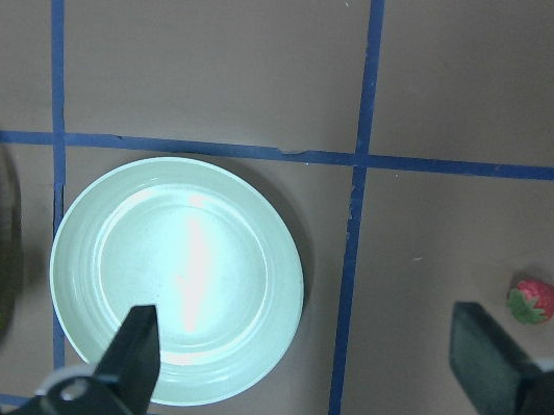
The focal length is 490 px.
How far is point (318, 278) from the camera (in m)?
0.389
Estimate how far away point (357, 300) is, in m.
0.389
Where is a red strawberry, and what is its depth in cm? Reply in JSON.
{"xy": [532, 299], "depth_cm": 35.0}
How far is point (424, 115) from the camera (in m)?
0.360
